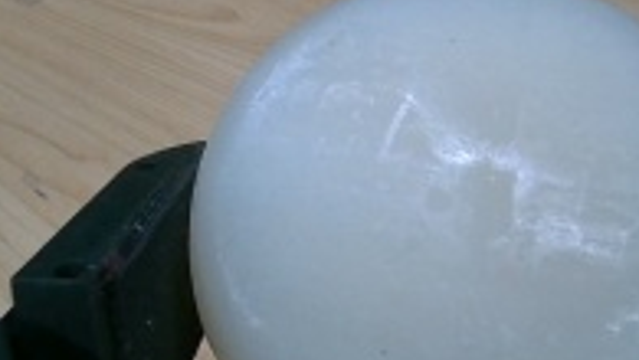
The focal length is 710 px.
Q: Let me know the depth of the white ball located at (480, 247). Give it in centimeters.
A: 6.9 cm
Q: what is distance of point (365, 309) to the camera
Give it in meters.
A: 0.070 m
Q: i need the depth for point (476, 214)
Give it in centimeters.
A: 7.0 cm
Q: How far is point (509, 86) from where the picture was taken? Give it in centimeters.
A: 7.4 cm
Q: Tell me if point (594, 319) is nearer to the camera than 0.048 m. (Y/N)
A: N
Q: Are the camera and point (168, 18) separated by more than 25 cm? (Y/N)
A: Y
